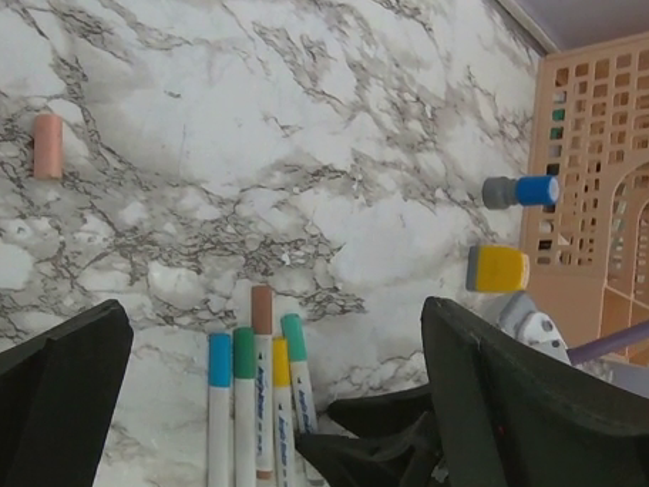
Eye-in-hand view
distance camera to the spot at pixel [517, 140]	60.2 centimetres
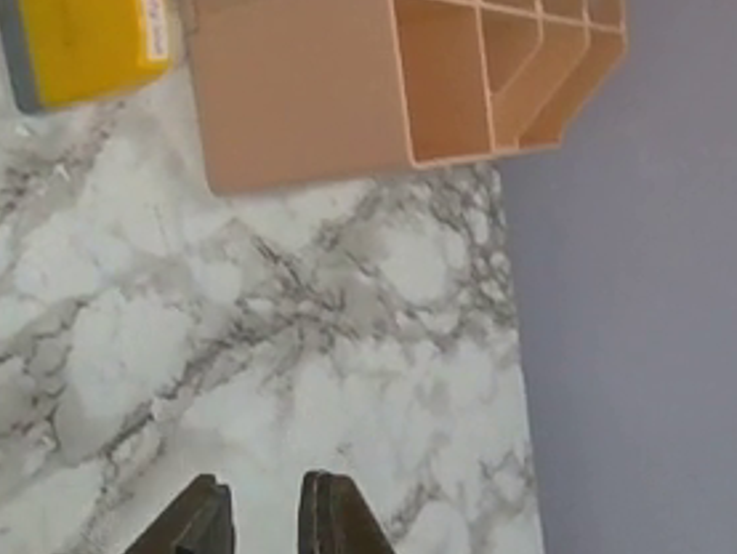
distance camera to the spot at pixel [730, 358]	67.5 centimetres
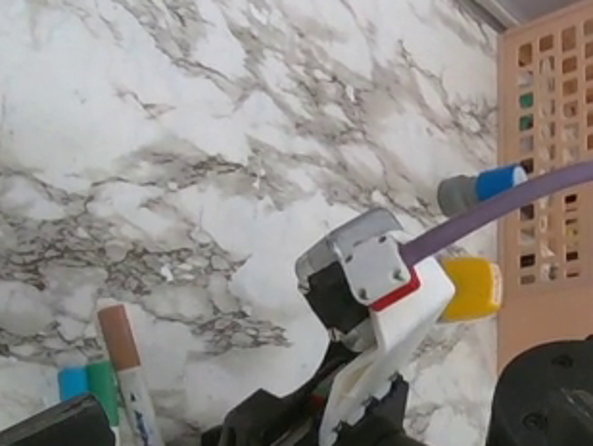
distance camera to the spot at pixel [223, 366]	40.7 centimetres
